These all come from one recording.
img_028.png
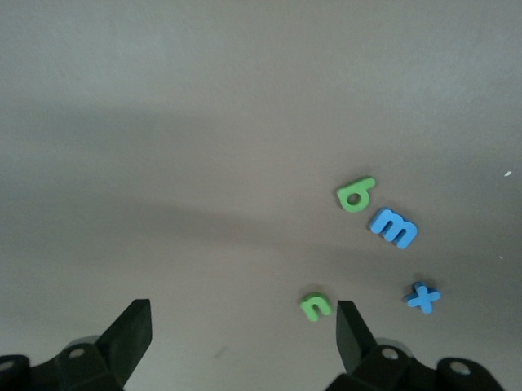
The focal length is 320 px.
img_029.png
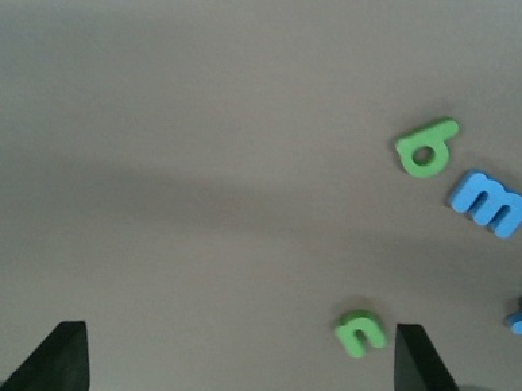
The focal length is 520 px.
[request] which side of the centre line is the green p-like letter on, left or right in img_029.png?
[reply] right
